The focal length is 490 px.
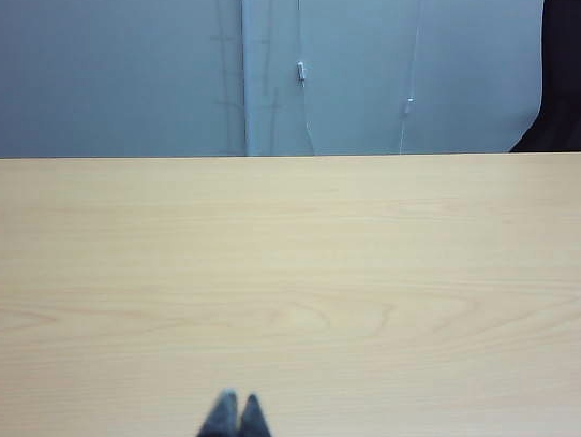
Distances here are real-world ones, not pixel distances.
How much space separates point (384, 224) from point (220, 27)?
1.724 metres

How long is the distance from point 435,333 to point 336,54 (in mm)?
1888

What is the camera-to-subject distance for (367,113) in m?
2.195

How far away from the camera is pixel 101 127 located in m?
2.124

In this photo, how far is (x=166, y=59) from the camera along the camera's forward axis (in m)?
2.050

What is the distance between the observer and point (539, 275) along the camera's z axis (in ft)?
1.502

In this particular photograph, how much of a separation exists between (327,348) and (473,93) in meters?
2.070

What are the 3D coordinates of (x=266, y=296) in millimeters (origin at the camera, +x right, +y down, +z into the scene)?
(-21, 69, 425)

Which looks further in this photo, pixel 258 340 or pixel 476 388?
pixel 258 340

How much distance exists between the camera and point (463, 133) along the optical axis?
223.6cm

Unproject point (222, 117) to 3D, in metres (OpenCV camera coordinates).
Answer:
(-0.304, -0.450, 2.169)

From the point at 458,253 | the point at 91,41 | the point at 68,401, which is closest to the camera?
the point at 68,401

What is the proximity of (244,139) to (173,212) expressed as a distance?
1.668 m

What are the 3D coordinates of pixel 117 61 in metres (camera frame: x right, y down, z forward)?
(-0.720, -0.651, 2.027)

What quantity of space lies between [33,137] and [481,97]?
196.8cm

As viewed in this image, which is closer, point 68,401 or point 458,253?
point 68,401

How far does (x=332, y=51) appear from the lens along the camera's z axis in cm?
208.5

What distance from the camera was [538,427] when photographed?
301mm

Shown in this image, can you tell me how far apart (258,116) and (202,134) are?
269mm

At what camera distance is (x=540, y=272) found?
0.464 m

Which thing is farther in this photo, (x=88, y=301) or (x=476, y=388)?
(x=88, y=301)

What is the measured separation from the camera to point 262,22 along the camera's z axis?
2027 millimetres

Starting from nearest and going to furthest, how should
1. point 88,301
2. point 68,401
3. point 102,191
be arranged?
point 68,401 → point 88,301 → point 102,191
